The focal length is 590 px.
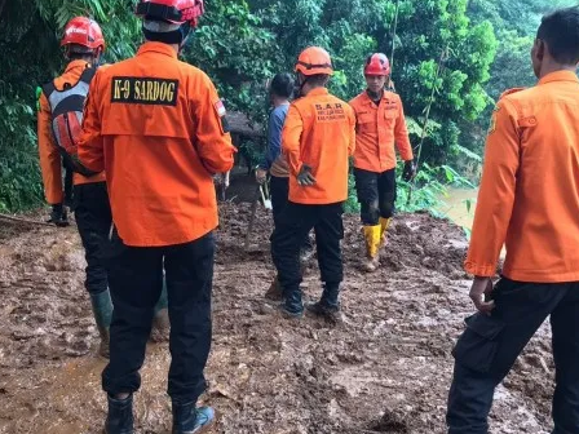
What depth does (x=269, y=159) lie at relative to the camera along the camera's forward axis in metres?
5.08

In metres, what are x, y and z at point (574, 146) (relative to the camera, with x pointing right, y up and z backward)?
(0.99, 0.25, -2.14)

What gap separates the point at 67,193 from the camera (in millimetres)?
3239

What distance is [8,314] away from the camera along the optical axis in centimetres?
397

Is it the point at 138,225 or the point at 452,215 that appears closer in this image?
the point at 138,225

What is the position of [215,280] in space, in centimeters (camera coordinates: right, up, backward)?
(-66, -56, -512)

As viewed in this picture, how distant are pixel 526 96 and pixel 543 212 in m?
0.42

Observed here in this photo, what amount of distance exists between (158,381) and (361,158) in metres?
3.09

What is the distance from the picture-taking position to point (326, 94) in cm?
413

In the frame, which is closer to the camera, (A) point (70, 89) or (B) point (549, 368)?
(A) point (70, 89)

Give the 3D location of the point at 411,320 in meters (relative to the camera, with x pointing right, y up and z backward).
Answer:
(0.89, -0.77, -4.39)

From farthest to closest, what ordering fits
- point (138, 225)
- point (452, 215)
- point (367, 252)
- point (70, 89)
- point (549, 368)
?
point (452, 215)
point (367, 252)
point (549, 368)
point (70, 89)
point (138, 225)

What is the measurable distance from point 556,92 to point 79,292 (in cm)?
370

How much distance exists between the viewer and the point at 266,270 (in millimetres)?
5478

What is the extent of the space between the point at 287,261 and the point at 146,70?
7.24 feet

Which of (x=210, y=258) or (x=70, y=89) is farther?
(x=70, y=89)

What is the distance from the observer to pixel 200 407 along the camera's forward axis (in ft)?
9.20

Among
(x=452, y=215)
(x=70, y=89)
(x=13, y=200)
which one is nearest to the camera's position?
(x=70, y=89)

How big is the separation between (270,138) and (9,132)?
3.74 meters

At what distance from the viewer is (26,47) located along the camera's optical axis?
715 cm

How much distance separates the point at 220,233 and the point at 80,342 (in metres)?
3.46

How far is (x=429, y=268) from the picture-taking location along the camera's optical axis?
579cm

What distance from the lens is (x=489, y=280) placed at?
7.48 ft
